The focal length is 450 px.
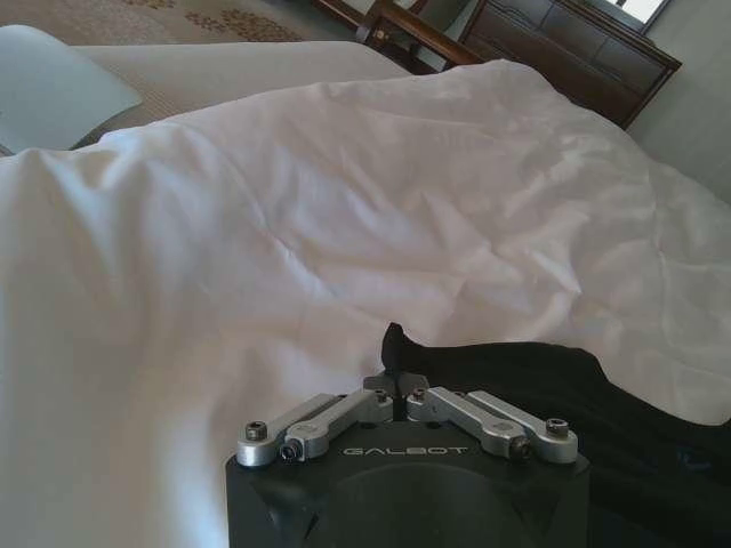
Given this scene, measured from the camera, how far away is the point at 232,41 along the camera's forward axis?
2162mm

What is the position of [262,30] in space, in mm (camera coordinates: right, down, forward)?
(-568, -1351, 2436)

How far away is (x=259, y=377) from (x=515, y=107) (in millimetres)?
959

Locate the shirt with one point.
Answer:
(570,387)

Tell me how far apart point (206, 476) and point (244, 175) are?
190 mm

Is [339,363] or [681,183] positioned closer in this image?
[339,363]

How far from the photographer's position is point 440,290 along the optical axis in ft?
1.100

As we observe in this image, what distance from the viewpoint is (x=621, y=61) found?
2389 mm

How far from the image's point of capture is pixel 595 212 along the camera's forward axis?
0.632 meters

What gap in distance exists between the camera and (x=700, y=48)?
2576 millimetres

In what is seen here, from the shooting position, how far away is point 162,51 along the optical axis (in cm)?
81.3

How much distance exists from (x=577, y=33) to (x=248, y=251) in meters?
2.784

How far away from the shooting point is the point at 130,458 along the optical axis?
0.578ft

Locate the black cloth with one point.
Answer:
(394, 343)

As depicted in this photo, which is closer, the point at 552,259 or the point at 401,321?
the point at 401,321

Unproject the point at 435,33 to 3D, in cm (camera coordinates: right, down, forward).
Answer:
(22.0, -78.5, 143.7)

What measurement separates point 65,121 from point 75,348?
43.9cm

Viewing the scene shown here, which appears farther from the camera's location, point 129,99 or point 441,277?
point 129,99

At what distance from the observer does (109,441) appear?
177 millimetres
